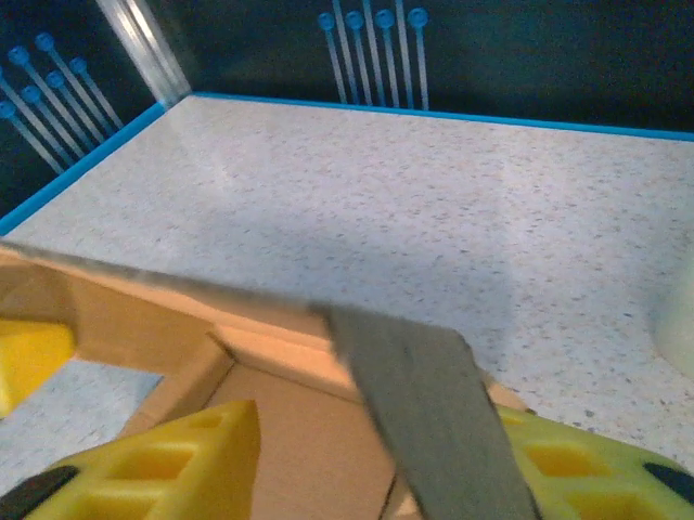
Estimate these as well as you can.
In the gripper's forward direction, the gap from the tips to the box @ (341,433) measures 10.6 centimeters.
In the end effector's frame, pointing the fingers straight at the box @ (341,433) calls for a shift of 0.6 centimeters to the left and 12.1 centimeters down.
